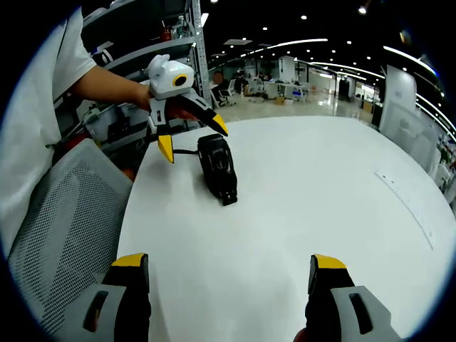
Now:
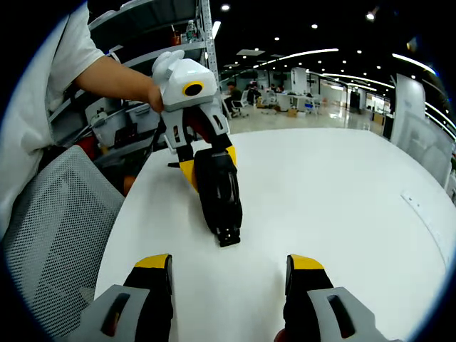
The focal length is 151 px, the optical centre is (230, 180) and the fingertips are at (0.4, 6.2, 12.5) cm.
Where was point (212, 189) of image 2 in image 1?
[215, 162]
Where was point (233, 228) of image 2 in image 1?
[232, 191]
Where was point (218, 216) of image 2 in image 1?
[220, 184]
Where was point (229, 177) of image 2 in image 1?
[226, 154]
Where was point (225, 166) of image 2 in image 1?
[223, 146]
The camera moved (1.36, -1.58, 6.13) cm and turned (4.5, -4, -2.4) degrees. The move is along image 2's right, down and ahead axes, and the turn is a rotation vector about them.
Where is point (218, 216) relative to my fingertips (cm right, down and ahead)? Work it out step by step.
In image 1: (220, 184)
Lens distortion: too large to triangulate
Depth ≈ 16.7 cm
Right of the camera = (x - centre x) × depth / focal length = (218 - 230) × 16.7 / 151 = -1.3 cm
Down from the camera = (y - centre y) × depth / focal length = (216 - 180) × 16.7 / 151 = 4.0 cm
Offset = (right, down, depth) - fingertips = (-1.3, 4.0, 16.7) - (0.4, 6.2, 12.5) = (-1.7, -2.2, 4.2) cm
Between the fingers? no
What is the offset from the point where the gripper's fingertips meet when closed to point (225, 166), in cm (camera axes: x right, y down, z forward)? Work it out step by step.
In image 1: (223, 146)
Lens distortion: too large to triangulate
Depth ≈ 16.8 cm
Right of the camera = (x - centre x) × depth / focal length = (225 - 230) × 16.8 / 151 = -0.6 cm
Down from the camera = (y - centre y) × depth / focal length = (166 - 180) × 16.8 / 151 = -1.6 cm
Offset = (right, down, depth) - fingertips = (-0.6, -1.6, 16.8) - (0.4, 6.2, 12.5) = (-1.0, -7.8, 4.3) cm
Between the fingers? no
